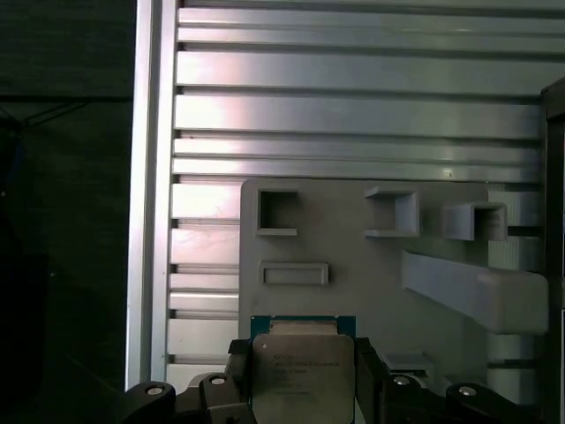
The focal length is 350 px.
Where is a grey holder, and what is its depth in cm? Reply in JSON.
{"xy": [505, 300], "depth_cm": 16.3}
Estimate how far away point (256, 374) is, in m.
0.144
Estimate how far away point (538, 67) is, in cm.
31.4
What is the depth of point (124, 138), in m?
1.172
